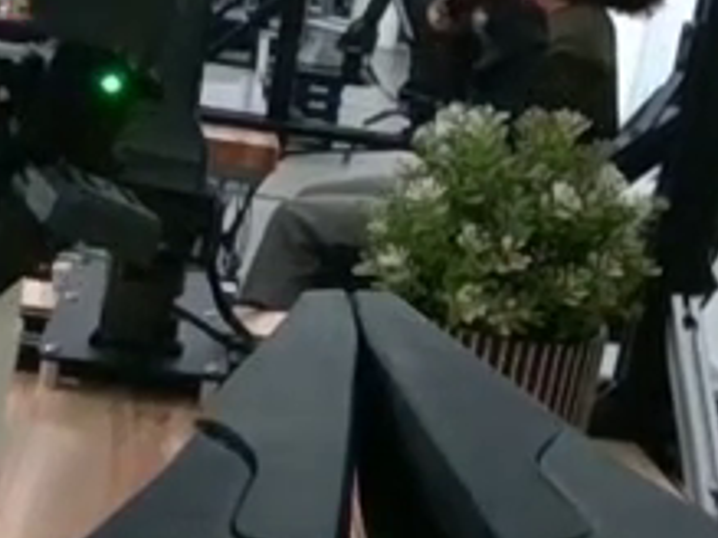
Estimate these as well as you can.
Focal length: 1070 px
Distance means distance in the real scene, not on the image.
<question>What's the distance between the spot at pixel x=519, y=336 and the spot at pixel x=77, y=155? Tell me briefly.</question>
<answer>258 mm</answer>
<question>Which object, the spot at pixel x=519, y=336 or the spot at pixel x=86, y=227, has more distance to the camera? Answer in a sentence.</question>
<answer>The spot at pixel x=519, y=336 sits farther back.</answer>
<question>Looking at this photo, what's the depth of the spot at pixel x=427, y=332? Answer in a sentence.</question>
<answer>It's roughly 96 mm from the lens.</answer>
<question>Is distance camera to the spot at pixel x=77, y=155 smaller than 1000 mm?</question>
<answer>yes</answer>
